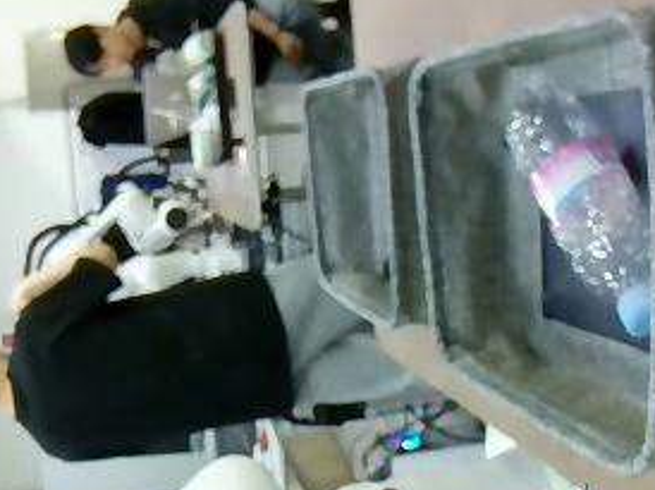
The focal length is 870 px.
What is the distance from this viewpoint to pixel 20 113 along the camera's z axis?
574.2 cm

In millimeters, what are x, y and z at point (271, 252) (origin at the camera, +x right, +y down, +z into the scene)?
(-155, 19, 2418)

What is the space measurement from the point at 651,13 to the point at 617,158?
0.133 metres

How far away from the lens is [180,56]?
2822mm

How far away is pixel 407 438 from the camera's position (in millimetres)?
2641

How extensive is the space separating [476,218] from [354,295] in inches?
9.85

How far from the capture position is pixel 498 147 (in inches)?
25.06

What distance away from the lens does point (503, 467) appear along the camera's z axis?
953 millimetres

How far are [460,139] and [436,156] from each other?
0.023 meters

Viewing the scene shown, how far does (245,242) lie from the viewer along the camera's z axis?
2.621m

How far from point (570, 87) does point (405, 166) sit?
0.590 feet

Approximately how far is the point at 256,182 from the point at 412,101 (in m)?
1.745

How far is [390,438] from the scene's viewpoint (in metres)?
2.634

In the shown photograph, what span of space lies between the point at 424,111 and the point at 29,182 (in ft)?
18.292

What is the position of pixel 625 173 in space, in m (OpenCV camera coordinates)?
(0.172, -0.043, 0.487)

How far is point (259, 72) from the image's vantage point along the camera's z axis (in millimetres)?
2682

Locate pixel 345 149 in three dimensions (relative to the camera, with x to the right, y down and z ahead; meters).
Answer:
(0.020, -0.107, 0.972)

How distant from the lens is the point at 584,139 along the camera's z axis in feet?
1.642
